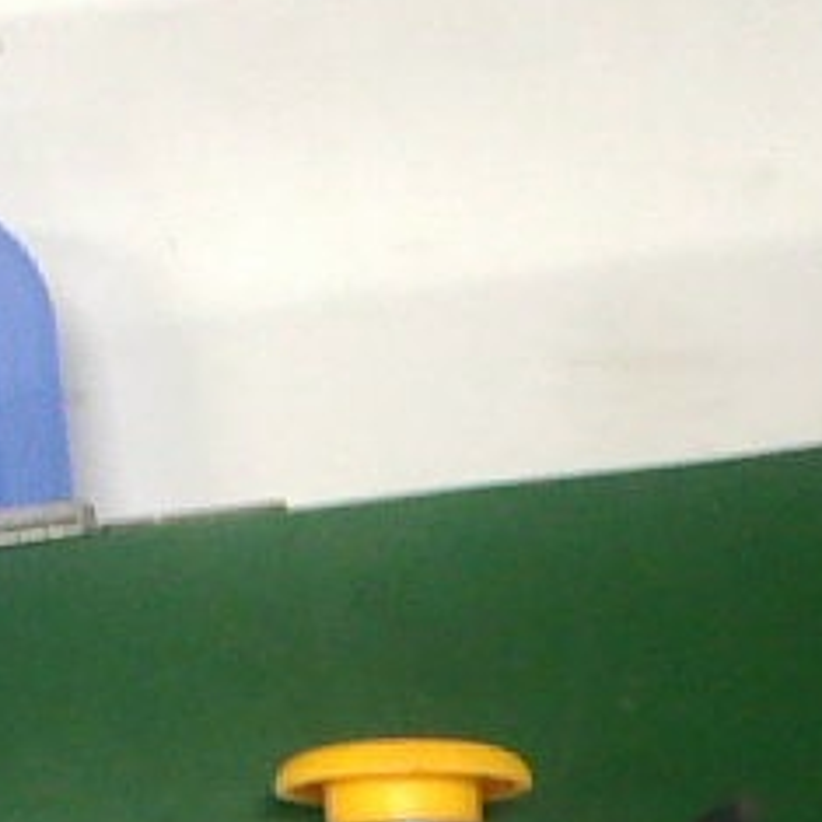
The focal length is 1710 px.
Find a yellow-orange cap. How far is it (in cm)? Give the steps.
Pixel: (372, 781)
Endpoints: (274, 789), (529, 776)
Apparent size = sqrt((529 - 274)^2 + (789 - 776)^2) = 255 px
True size ≈ 3.9 cm
Distance from the camera = focal length * true size / apparent size = 1710 * 3.9 / 255 = 26.2 cm
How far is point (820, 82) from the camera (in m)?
0.394
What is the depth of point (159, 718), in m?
0.279
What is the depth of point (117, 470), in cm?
35.9
